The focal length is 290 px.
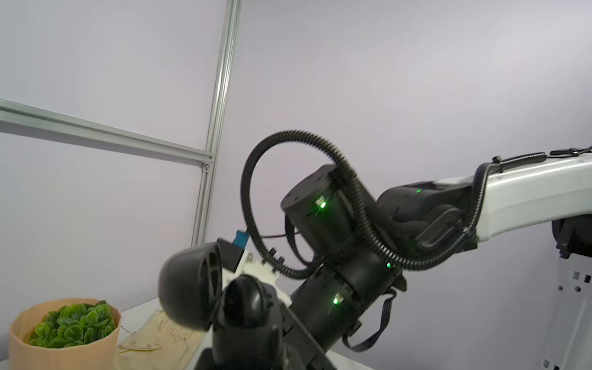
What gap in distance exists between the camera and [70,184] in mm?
504

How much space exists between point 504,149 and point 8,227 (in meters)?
0.96

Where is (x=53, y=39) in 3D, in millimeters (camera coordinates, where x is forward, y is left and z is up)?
(444, 406, 230)

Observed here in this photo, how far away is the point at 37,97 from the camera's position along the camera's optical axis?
43.1 centimetres

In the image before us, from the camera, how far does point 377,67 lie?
0.78 m

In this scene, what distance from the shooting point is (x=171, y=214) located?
0.79 meters

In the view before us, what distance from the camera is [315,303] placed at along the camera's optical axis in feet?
0.87

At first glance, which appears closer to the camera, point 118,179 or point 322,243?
point 322,243

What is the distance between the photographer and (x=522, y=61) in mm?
696

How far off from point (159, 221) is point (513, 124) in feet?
2.77

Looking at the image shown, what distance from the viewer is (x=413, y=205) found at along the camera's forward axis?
0.936 ft

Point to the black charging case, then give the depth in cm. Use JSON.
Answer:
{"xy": [243, 348], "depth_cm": 7.3}

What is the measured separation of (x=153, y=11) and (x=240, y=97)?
0.32 m

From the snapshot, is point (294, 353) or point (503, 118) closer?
point (294, 353)

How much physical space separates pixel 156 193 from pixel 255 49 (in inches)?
19.17

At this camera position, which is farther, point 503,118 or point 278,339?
point 503,118

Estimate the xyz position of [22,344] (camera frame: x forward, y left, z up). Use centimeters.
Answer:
(29.8, 32.9, -18.0)

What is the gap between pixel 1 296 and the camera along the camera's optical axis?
1.362 feet
